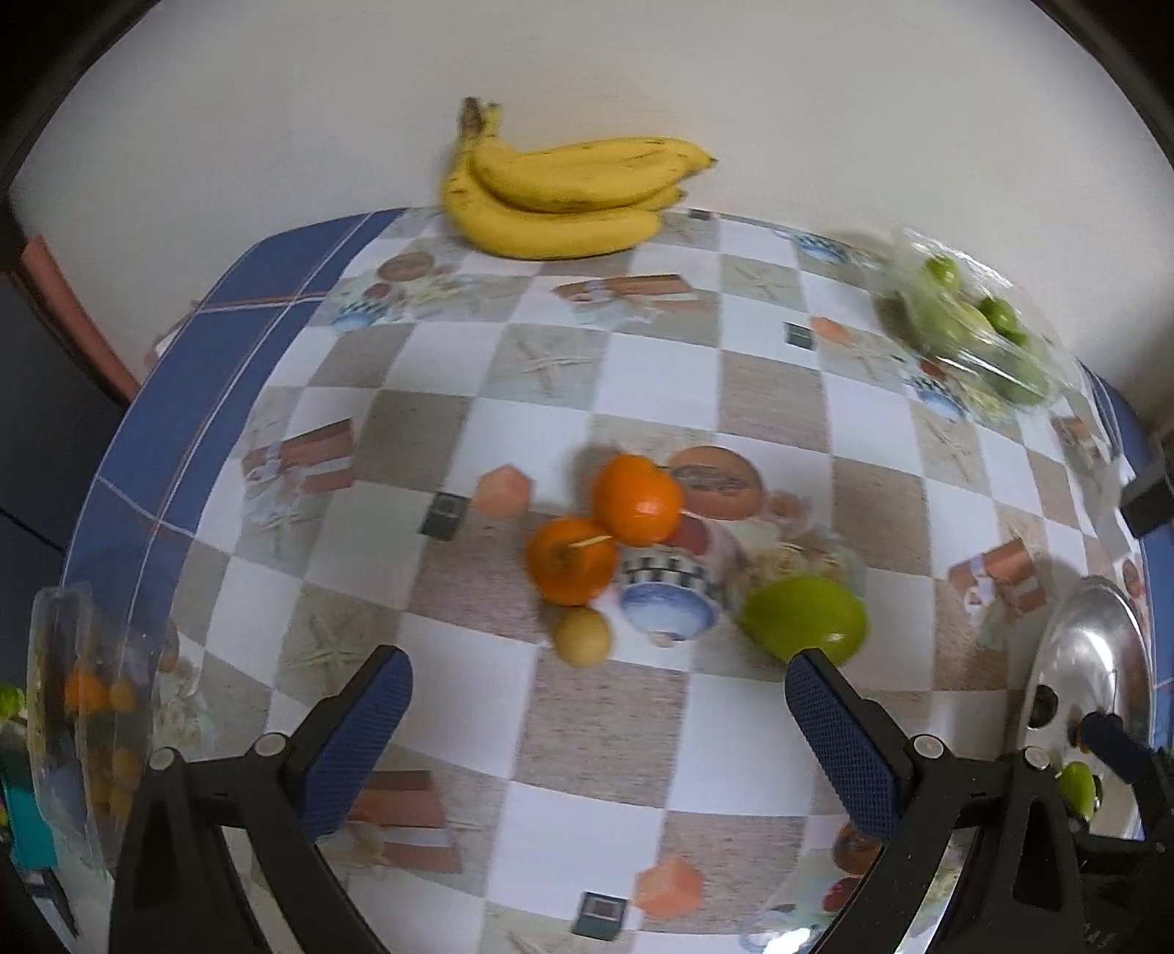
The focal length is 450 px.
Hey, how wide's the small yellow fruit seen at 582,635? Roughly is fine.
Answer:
24 millimetres.
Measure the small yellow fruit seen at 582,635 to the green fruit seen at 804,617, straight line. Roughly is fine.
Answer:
88 millimetres.
